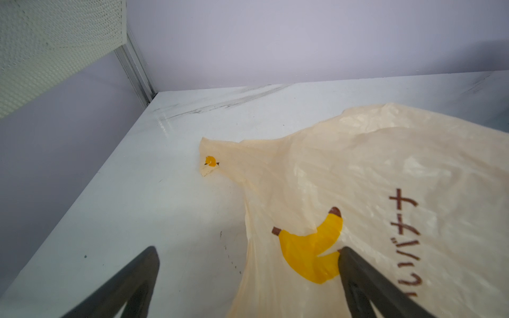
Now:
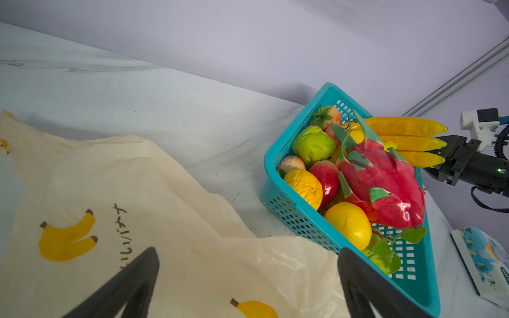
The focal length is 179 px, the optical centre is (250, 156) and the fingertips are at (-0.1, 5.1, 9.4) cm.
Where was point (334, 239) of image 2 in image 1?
out of view
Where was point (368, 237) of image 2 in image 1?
out of view
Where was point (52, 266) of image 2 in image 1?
[313, 289]
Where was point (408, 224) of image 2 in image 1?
out of view
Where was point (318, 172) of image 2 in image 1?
out of view
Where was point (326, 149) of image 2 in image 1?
out of view
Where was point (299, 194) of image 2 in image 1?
out of view
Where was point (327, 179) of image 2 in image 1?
out of view
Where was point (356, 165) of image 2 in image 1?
out of view
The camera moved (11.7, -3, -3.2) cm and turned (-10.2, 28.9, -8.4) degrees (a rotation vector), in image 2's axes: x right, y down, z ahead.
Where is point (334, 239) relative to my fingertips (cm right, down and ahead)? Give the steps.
Same point in image 1: out of view, so can't triangulate
Estimated depth ≈ 21.4 cm
Right of the camera ≈ 10.1 cm
Down from the camera ≈ 9.3 cm
From the fingertips = (right, down, depth) - fingertips = (10.1, 9.3, 21.4) - (-0.1, 5.1, 9.4) = (10.2, 4.2, 12.0) cm
Between the fingers? no
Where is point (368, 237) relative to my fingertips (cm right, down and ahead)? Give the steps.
Same point in image 1: out of view, so can't triangulate
Estimated depth ≈ 23.6 cm
Right of the camera ≈ 15.6 cm
Down from the camera ≈ 10.1 cm
From the fingertips = (right, down, depth) - fingertips = (15.6, 10.1, 23.6) - (-0.1, 5.1, 9.4) = (15.7, 5.0, 14.2) cm
Between the fingers? no
